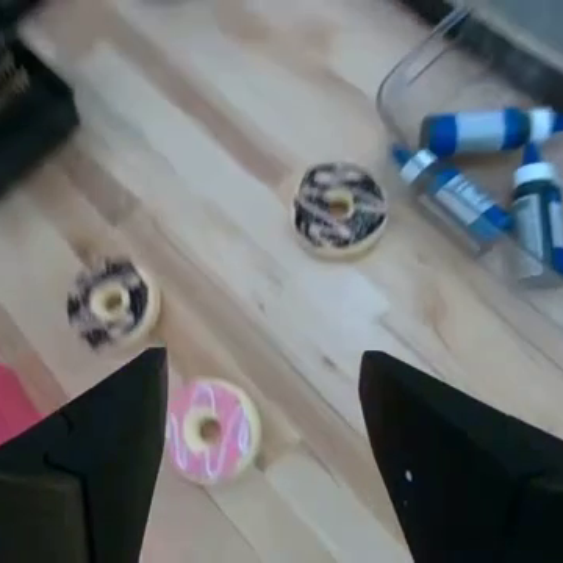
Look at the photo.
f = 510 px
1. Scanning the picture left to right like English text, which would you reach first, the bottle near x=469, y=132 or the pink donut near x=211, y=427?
The pink donut.
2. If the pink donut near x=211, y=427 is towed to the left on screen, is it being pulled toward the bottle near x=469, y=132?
No.
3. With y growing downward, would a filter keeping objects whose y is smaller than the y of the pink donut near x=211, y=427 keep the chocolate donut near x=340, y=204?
Yes.
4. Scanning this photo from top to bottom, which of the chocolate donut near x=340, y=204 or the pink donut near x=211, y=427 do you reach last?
The pink donut.
